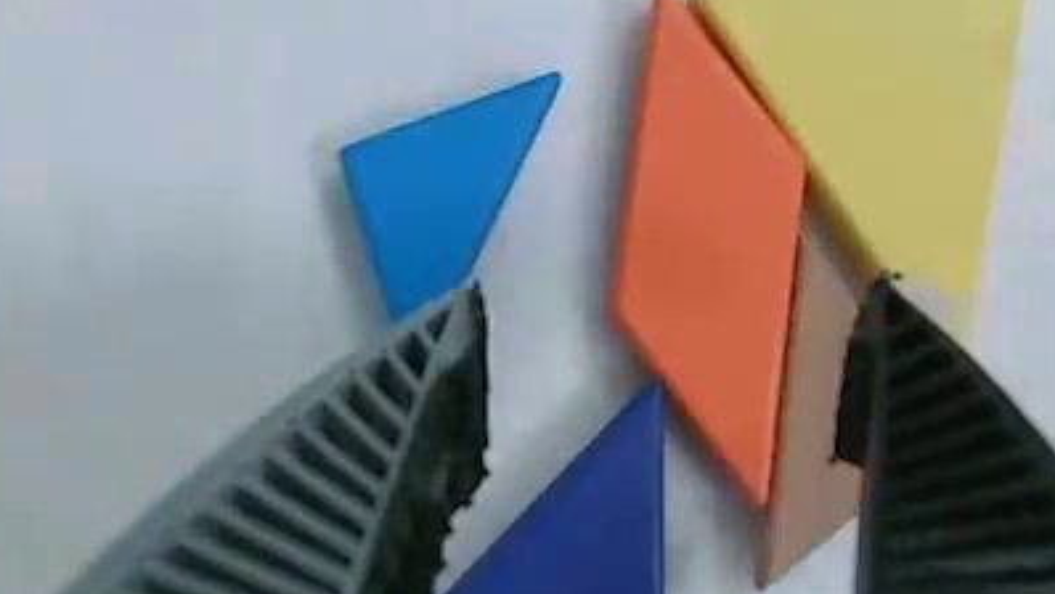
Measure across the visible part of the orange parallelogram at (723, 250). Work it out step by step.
True span ≈ 2.5 cm
Edges: (619, 238), (796, 259)
Span in the image = √((796 − 619)² + (259 − 238)²) = 178 px
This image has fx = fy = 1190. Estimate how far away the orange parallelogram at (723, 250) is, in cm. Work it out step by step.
Distance from the camera = focal length × true span ÷ span in the image = 1190 × 2.5 ÷ 178 = 16.7 cm
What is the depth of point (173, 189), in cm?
17.6
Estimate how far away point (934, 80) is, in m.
0.172
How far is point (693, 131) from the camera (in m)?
0.170
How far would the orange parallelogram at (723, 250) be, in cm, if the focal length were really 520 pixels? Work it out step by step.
Distance from the camera = focal length × true span ÷ span in the image = 520 × 2.5 ÷ 178 = 7.3 cm
